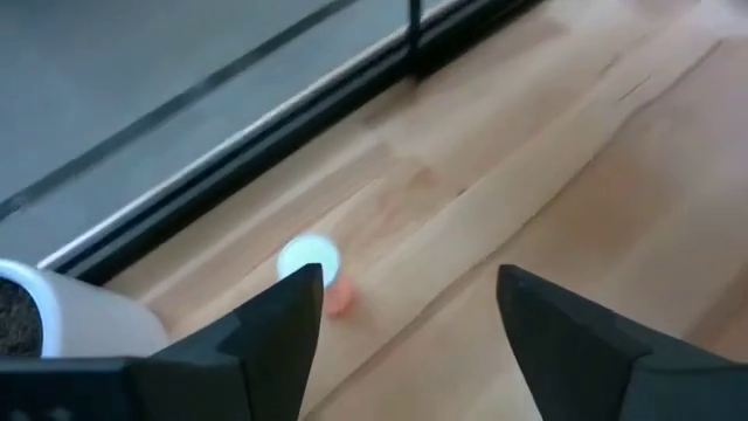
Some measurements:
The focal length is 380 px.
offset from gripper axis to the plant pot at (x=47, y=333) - 12.8 centimetres left; 3.1 centimetres down
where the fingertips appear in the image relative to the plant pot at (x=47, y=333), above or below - above
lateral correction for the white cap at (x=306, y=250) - left
